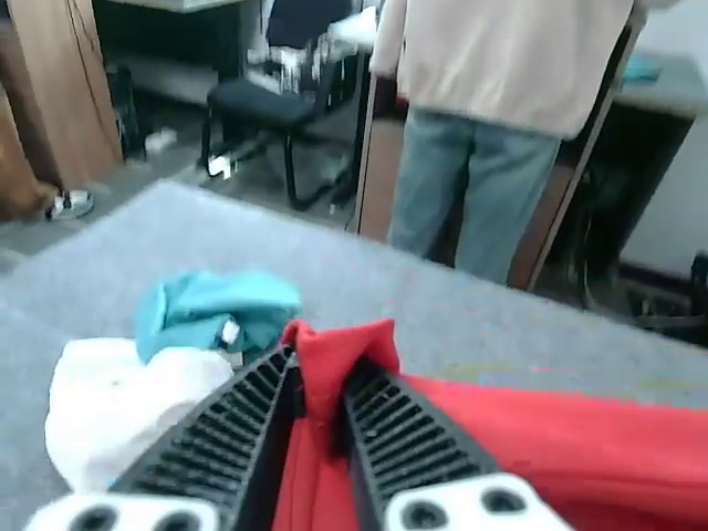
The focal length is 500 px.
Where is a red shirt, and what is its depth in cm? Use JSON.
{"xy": [344, 354], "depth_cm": 11.5}
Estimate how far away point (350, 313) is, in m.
0.55
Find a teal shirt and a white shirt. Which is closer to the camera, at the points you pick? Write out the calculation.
Teal shirt: at (216, 311), depth ≈ 46.2 cm
White shirt: at (112, 404), depth ≈ 37.8 cm
Compare the depths: 37.8 < 46.2
Closer to the camera: white shirt
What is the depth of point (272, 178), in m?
2.25
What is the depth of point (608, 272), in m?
1.80
